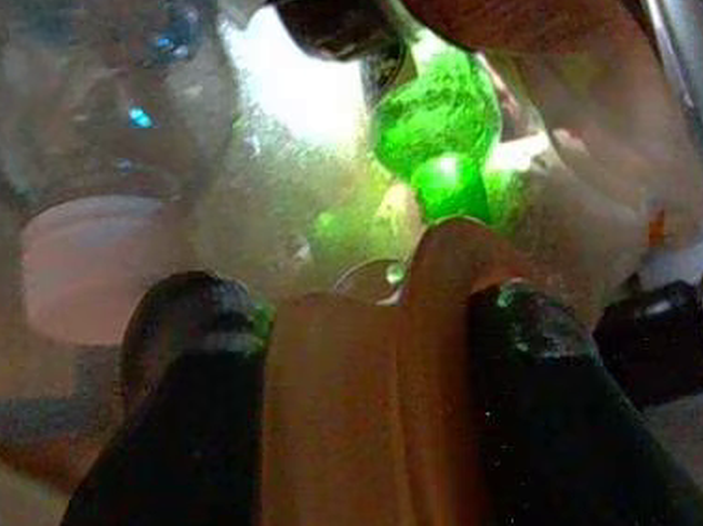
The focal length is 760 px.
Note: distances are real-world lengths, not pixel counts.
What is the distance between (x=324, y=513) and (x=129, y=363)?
3.2 cm

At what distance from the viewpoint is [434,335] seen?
0.264ft

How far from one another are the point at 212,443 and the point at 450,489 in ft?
0.07

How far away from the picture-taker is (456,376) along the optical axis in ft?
0.26

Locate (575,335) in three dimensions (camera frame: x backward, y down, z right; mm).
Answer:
(-80, 8, 23)

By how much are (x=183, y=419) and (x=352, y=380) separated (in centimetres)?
1.8

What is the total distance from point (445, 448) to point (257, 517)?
0.02 metres

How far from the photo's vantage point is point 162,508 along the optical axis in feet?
0.20

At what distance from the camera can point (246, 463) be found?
0.224 ft

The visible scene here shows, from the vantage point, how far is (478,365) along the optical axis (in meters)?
0.08

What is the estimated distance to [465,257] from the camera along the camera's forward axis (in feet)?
0.31

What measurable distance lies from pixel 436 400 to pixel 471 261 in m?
0.03

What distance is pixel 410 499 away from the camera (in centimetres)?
6.9

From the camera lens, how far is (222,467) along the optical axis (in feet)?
0.22

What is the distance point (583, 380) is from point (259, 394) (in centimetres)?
3.2

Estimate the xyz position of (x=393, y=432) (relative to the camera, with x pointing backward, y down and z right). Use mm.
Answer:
(-73, 16, 4)

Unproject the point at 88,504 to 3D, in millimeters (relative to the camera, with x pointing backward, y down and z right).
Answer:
(-64, 21, -23)

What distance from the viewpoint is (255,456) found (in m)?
0.07
